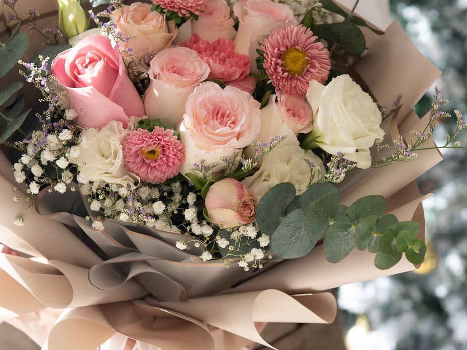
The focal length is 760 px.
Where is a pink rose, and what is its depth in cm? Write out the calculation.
Location: (97, 83)
Edge pixels: (73, 46), (127, 127)
Size in the image = sqrt((127 - 73)^2 + (127 - 46)^2) = 97 px
Physical size ≈ 7.7 cm
Depth = focal length * physical size / size in the image = 760 * 7.7 / 97 = 60.3 cm
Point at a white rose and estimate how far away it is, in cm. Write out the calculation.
Location: (345, 119)
Edge pixels: (313, 80), (370, 164)
Size in the image = sqrt((370 - 313)^2 + (164 - 80)^2) = 102 px
Physical size ≈ 8.2 cm
Depth = focal length * physical size / size in the image = 760 * 8.2 / 102 = 61.1 cm
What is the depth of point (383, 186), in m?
0.664
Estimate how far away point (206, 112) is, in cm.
58.2
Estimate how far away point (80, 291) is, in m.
0.634
